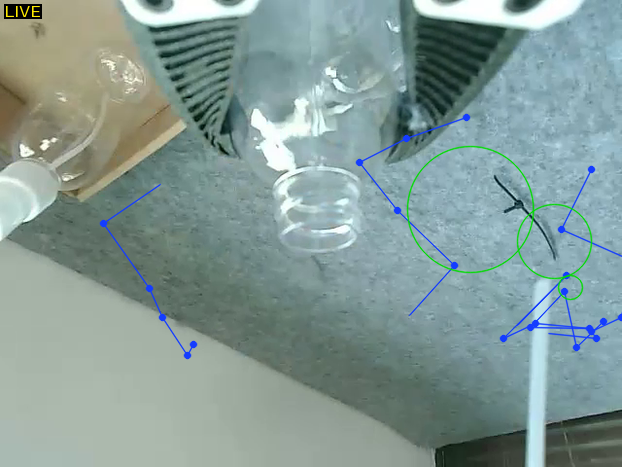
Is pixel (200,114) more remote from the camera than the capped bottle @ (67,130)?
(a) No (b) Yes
(a) No
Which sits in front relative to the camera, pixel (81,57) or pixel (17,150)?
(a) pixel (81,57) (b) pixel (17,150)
(b) pixel (17,150)
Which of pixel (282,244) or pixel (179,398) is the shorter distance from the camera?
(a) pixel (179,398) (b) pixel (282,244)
(b) pixel (282,244)
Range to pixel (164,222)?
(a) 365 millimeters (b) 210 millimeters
(a) 365 millimeters
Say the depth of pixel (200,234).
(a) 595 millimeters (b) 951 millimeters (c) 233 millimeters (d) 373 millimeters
(d) 373 millimeters
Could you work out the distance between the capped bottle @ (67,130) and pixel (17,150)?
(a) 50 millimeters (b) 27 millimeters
(b) 27 millimeters
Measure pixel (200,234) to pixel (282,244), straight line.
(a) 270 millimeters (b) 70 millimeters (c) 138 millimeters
(b) 70 millimeters
